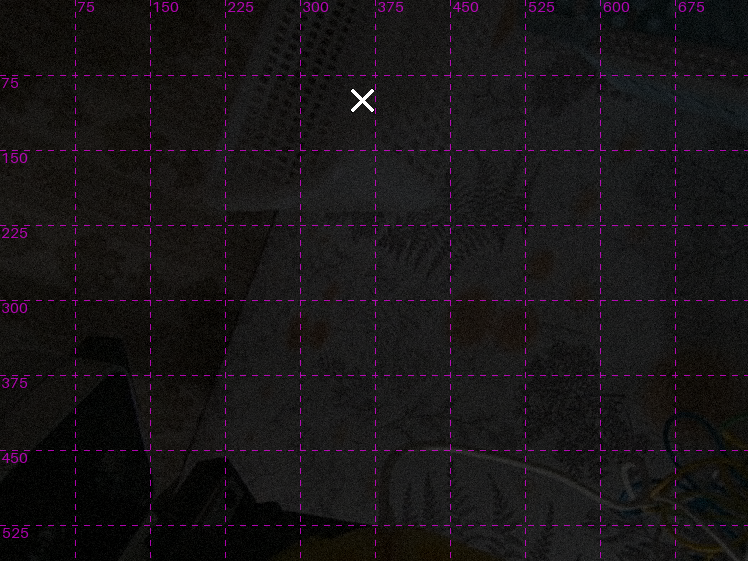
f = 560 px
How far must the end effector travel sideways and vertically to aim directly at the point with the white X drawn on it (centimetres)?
left by 0.9 centimeters, up by 6.2 centimeters
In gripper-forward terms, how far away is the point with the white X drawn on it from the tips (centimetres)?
28.9 centimeters
